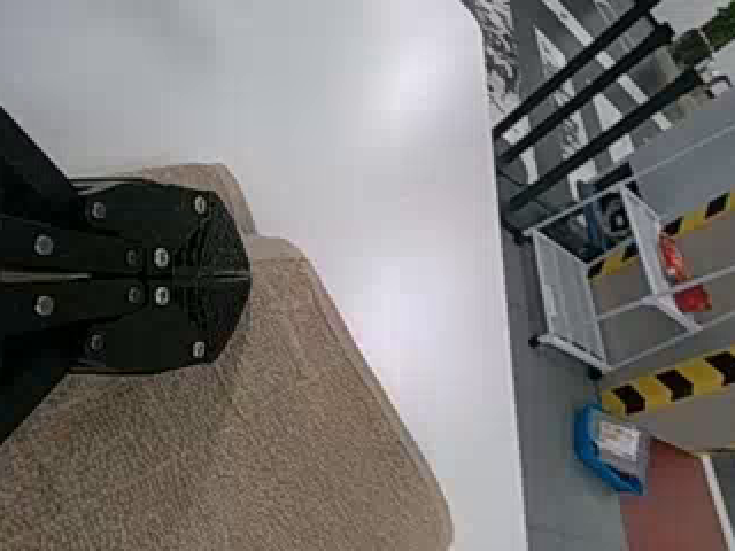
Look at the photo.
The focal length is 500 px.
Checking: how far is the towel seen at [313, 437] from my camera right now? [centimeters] 22.7
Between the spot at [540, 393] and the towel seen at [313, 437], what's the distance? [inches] 65.8
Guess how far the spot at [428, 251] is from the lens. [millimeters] 365
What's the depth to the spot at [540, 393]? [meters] 1.730
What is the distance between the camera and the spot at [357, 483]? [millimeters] 231
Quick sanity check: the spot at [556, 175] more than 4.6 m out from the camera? No
